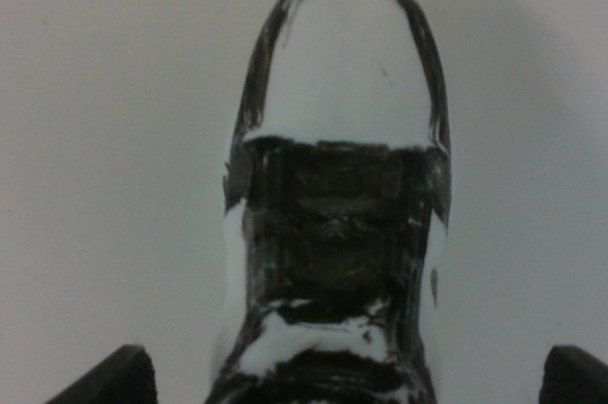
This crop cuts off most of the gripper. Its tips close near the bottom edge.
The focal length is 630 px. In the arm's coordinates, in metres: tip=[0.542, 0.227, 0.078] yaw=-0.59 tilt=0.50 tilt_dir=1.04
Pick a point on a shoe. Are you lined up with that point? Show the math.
Shoe: pixel (339, 236)
Where the gripper would land: (352, 388)
Gap right in the picture ≈ -0.003 m
Gap up in the picture ≈ 0.027 m
Picture right, in the arm's axes = (cos(yaw), sin(yaw)) = (cos(-0.59), sin(-0.59)) = (0.831, -0.556)
Picture up, in the arm's axes = (-sin(yaw), cos(yaw)) = (0.556, 0.831)
Move = gap right × picture right + gap up × picture up = -0.003 × (0.831, -0.556) + 0.027 × (0.556, 0.831) = (0.013, 0.024) m
Target = tip + move = (0.542, 0.227) + (0.013, 0.024) = (0.555, 0.251) m
Length of the move = √(0.013² + 0.024²) = 0.027 m
Lined up (within 0.02 m)? 0.027 ≥ 0.02, so no
